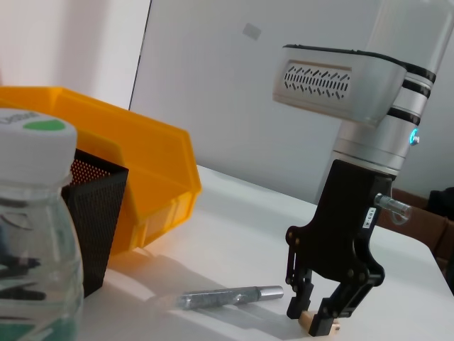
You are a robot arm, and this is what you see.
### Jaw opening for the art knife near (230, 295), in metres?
0.015 metres.

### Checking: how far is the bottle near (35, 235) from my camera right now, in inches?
5.9 inches.

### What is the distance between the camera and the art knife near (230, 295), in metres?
0.400 metres.

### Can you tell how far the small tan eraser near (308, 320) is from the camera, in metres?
0.389 metres.

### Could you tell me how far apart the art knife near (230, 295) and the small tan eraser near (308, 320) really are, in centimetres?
7.3 centimetres.

